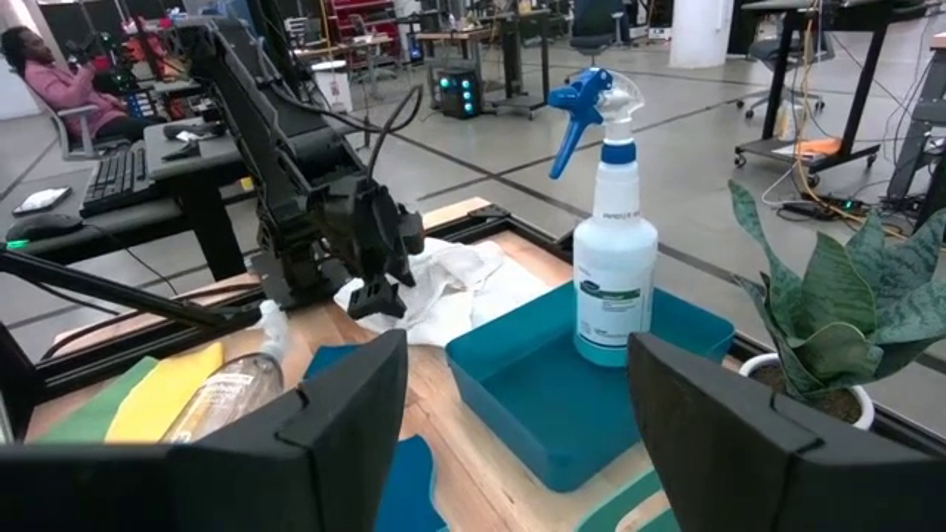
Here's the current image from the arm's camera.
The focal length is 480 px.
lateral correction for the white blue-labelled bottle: right: 0.132 m
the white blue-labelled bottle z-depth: 0.482 m
